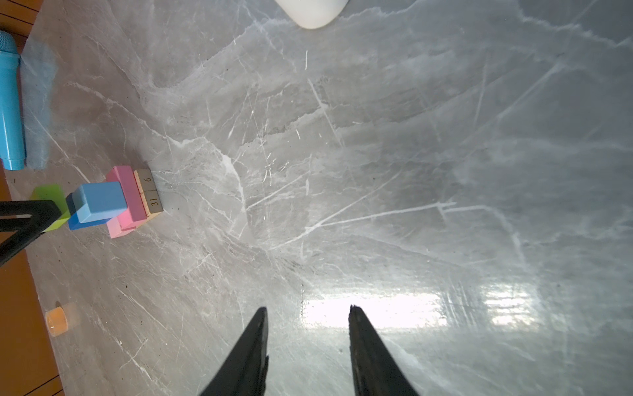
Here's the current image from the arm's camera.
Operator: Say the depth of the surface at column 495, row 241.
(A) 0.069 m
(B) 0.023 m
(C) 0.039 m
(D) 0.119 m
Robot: D
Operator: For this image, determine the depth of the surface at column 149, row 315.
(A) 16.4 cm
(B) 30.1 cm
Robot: B
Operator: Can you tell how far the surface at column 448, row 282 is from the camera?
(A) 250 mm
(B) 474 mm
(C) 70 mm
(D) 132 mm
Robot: D
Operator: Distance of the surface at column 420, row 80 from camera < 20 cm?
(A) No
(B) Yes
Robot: B
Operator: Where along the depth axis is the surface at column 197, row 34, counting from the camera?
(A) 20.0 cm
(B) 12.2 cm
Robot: A
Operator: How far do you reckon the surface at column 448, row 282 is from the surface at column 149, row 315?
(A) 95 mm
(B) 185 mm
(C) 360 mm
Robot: C
